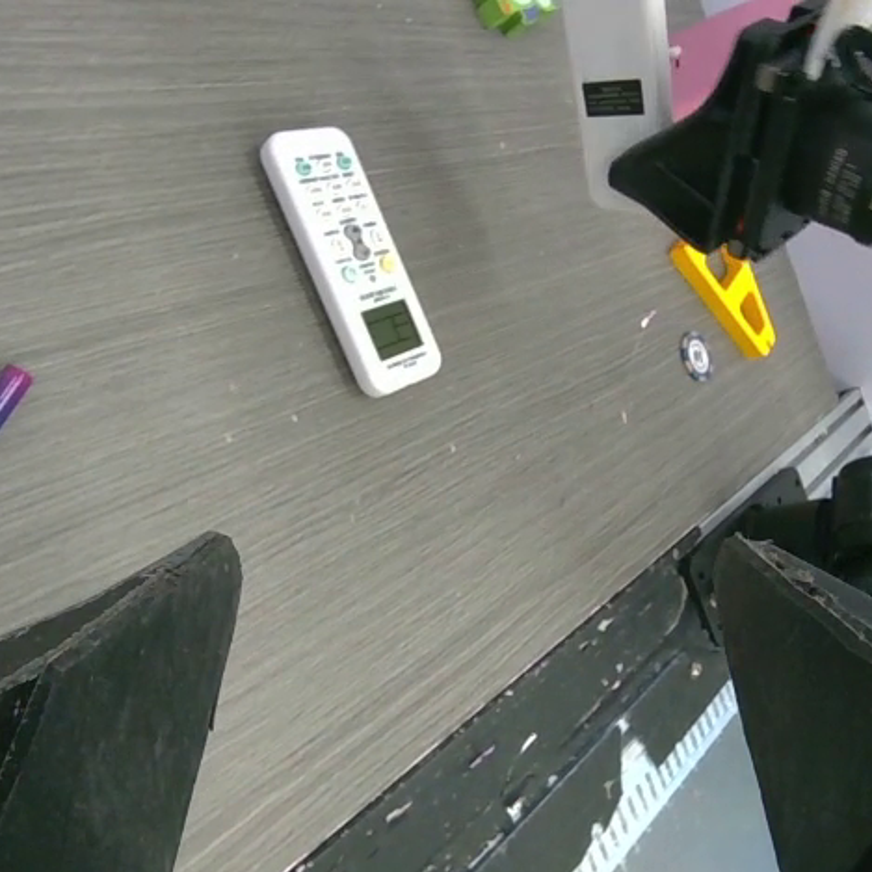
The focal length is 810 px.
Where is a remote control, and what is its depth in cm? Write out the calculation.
Location: (311, 158)
Edges: (297, 130), (408, 386)
Apparent size = sqrt((408 - 297)^2 + (386 - 130)^2) = 279 px
Actual size ≈ 13.1 cm
Depth = focal length * actual size / apparent size = 810 * 13.1 / 279 = 38.0 cm
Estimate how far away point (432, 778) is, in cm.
38.5
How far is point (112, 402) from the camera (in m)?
0.32
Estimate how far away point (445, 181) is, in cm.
47.2
